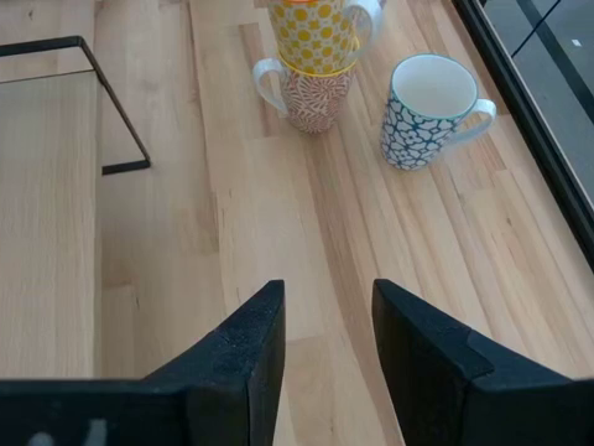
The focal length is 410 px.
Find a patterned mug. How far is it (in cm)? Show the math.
Location: (431, 103)
Endpoints: (402, 62), (449, 148)
Apparent size = sqrt((449 - 402)^2 + (148 - 62)^2) = 98 px
Physical size: about 10.2 cm
Depth = focal length * physical size / apparent size = 410 * 10.2 / 98 = 42.7 cm
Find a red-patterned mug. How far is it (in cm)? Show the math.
Location: (313, 92)
Endpoints: (257, 91), (345, 98)
Apparent size = sqrt((345 - 257)^2 + (98 - 91)^2) = 88 px
Physical size: about 9.7 cm
Depth = focal length * physical size / apparent size = 410 * 9.7 / 88 = 45.2 cm
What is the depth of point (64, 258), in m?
0.27
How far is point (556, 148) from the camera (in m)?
0.48
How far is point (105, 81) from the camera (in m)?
0.35
